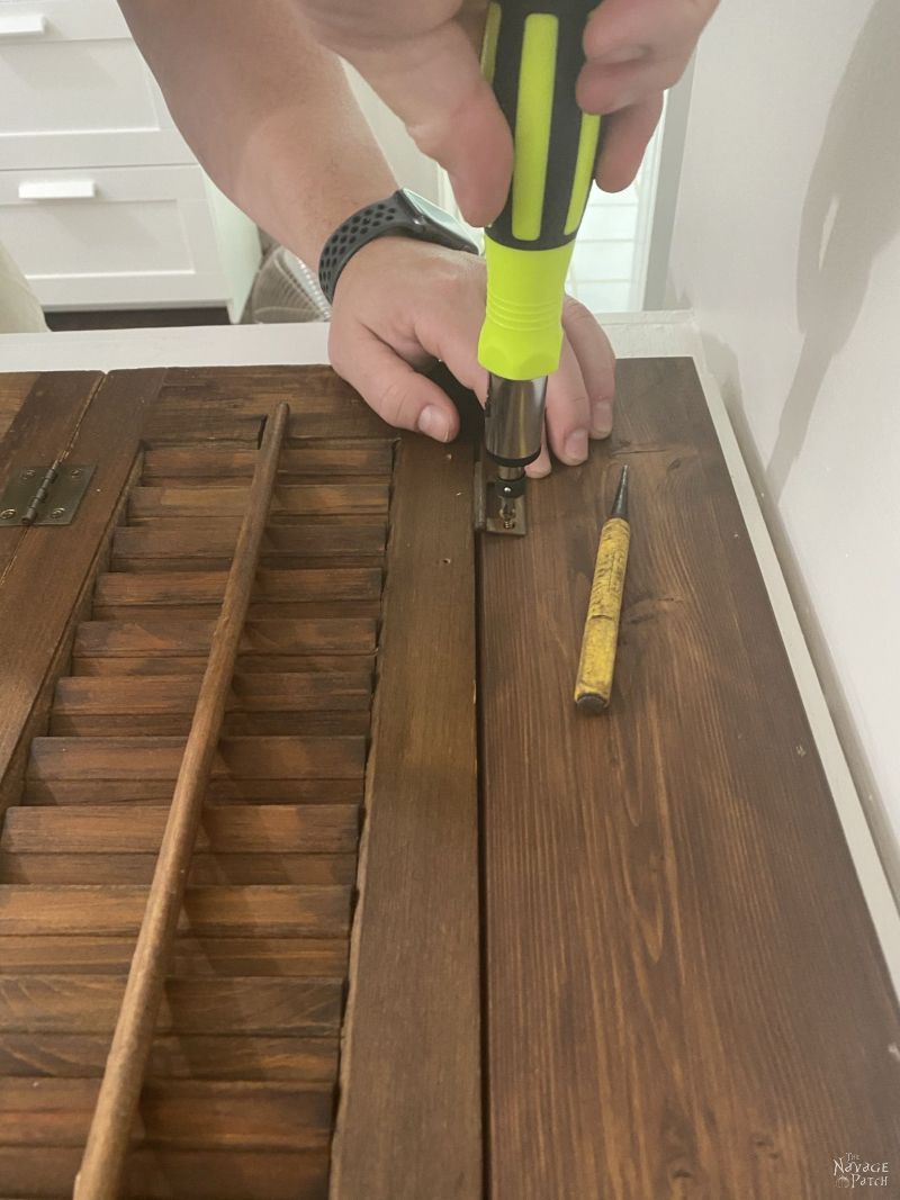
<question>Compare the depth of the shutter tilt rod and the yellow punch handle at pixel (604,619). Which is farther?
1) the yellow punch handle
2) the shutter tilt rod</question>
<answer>1</answer>
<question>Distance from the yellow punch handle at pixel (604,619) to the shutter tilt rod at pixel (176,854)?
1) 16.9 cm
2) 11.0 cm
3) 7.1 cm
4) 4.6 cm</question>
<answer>1</answer>
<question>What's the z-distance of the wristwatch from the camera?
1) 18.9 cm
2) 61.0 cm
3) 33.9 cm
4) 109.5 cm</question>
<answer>2</answer>
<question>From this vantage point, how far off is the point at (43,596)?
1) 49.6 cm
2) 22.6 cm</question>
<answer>1</answer>
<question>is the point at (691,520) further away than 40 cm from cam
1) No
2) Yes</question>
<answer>2</answer>
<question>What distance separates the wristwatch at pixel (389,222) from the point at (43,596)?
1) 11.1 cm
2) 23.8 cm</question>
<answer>2</answer>
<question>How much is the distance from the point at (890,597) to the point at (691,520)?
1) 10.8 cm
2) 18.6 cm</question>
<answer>1</answer>
